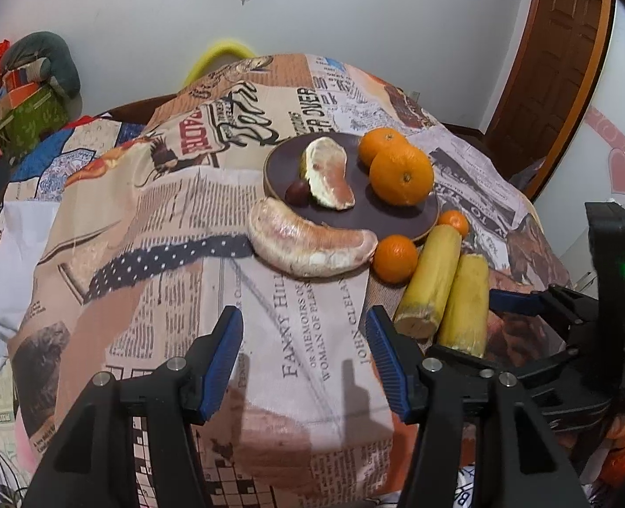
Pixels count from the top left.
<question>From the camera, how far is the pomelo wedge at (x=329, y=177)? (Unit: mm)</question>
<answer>266</answer>
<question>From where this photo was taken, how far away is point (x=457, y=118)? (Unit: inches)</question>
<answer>71.9</answer>
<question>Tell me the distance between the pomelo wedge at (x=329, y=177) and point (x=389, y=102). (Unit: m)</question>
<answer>0.407</answer>
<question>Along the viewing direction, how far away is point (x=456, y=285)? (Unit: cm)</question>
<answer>19.1</answer>
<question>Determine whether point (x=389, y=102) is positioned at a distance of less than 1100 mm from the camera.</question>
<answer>Yes</answer>
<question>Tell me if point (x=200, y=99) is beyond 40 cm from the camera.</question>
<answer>Yes</answer>
